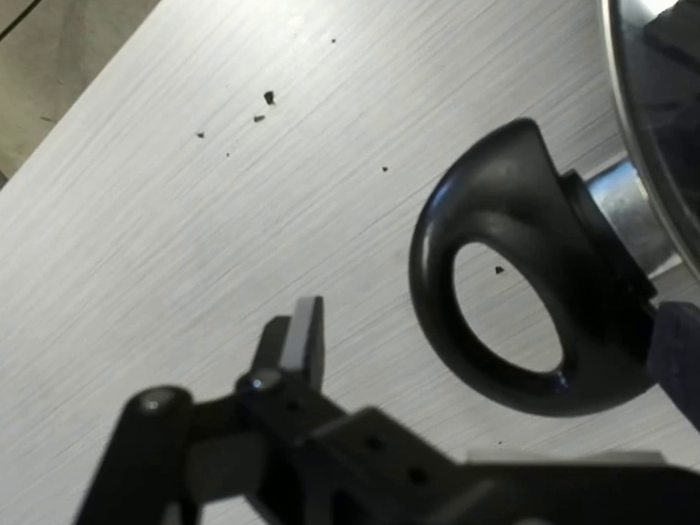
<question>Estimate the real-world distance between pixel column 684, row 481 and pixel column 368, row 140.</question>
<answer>20.4 centimeters.</answer>
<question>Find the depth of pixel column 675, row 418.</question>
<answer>27.7 centimeters.</answer>
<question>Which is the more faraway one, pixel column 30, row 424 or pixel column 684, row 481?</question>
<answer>Pixel column 30, row 424.</answer>
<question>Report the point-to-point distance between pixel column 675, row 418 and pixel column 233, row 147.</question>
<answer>24.4 centimeters.</answer>
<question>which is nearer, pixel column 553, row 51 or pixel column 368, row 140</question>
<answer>Pixel column 553, row 51.</answer>
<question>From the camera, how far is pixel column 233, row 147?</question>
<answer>29.1 centimeters.</answer>
